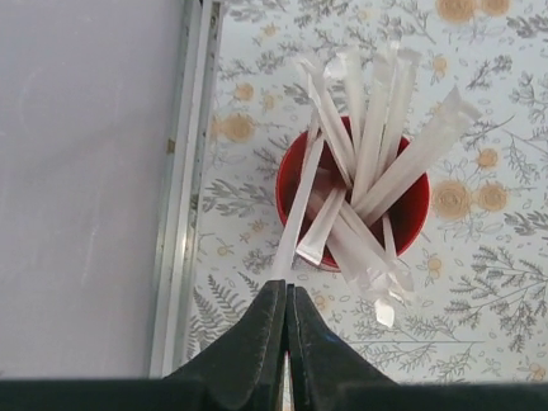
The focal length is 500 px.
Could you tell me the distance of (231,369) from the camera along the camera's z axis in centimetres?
8.0

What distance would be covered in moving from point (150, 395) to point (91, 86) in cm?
36.4

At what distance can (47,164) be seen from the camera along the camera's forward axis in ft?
1.02

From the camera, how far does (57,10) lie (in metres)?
0.31

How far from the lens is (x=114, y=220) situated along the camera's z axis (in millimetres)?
411

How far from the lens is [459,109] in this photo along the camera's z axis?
28.9cm

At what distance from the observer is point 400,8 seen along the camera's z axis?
51.8cm

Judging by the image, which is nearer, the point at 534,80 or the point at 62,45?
the point at 62,45

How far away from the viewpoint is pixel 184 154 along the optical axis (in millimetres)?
541

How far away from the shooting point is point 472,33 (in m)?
0.51

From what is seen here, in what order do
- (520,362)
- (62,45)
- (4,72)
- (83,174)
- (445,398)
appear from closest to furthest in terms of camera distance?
(445,398), (4,72), (62,45), (83,174), (520,362)

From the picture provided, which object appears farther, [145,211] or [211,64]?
[211,64]

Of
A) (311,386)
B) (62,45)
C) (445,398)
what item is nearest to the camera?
(445,398)

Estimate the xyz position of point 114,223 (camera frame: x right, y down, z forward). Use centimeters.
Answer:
(-13.0, 1.5, 41.1)

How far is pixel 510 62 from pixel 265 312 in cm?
49.0

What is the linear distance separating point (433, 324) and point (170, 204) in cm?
29.5

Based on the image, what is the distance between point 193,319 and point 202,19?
12.56 inches

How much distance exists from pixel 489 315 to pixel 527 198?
0.398 ft

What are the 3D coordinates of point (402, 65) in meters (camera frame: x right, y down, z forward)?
(0.076, -0.082, 0.294)

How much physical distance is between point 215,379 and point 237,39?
0.49 meters

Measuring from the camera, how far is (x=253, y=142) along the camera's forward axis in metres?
0.51

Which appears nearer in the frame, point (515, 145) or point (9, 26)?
point (9, 26)

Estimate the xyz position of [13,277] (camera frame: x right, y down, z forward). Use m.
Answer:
(-0.146, 0.040, 0.280)
